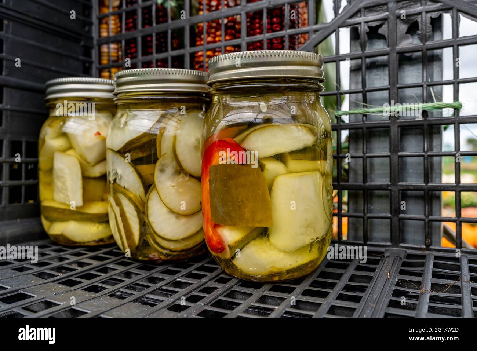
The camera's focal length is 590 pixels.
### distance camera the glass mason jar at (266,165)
34 centimetres

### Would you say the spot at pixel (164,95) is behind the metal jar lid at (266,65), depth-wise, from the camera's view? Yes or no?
Yes

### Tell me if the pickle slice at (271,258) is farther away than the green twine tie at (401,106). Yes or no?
No

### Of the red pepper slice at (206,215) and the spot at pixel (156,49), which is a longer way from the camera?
The spot at pixel (156,49)

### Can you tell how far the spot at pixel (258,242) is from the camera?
35 centimetres

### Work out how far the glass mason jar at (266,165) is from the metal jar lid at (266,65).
6 centimetres

